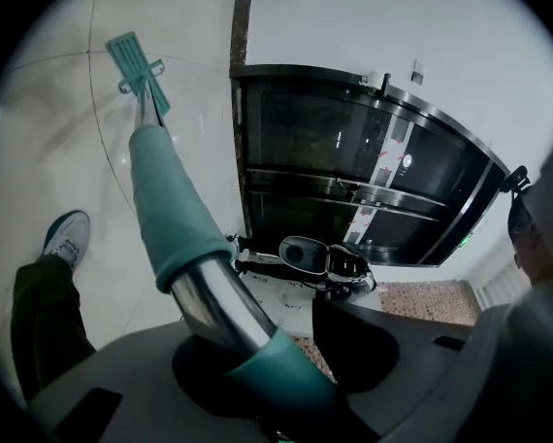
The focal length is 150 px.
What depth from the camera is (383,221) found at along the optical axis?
1.40 metres

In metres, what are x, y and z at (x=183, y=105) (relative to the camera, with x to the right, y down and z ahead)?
(-0.407, -0.502, 0.487)

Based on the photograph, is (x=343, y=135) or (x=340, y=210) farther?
(x=340, y=210)

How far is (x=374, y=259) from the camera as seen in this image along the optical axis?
5.107ft

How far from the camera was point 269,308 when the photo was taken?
1.31 metres

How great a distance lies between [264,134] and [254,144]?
11.5 cm

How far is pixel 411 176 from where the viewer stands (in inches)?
40.65

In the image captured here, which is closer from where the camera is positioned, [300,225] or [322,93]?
[322,93]

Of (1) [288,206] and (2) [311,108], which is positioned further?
(1) [288,206]

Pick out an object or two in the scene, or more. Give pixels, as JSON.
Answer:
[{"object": "dark glass-fronted wall", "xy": [366, 193]}, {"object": "teal sleeve", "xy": [172, 193]}]

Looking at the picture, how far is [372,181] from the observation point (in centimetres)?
115.5

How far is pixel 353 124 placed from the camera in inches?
36.35

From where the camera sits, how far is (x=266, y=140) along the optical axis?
111.5 cm

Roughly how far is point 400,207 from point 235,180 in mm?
1638

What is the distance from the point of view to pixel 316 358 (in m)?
1.17

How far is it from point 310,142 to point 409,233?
1630 millimetres

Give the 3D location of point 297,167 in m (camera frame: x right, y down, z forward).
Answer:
(0.176, -0.467, 1.215)

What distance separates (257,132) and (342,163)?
0.75 meters
